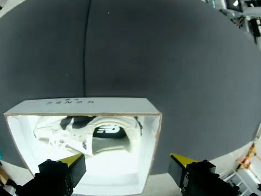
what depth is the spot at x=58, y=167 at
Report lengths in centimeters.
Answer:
The depth is 5.9 cm.
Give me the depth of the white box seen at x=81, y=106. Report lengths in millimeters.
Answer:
Depth: 232 mm.
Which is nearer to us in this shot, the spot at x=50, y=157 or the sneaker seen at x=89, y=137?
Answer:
The sneaker seen at x=89, y=137 is nearer the lens.
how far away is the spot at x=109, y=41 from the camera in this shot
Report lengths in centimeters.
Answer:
I'd say 25.4 cm.
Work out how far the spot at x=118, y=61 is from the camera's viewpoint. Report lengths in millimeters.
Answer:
It's 271 mm away.
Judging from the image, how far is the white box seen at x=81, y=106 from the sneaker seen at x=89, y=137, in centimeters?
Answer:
About 7.2 cm.
